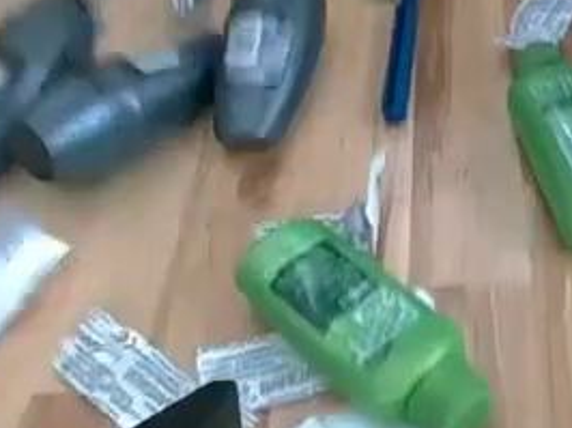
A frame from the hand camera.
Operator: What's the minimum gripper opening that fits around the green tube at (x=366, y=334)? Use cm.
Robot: I'd put it at 3.8 centimetres.
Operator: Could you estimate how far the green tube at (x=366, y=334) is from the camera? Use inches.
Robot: 8.7 inches.
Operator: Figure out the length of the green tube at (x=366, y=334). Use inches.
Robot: 3.9 inches end to end.
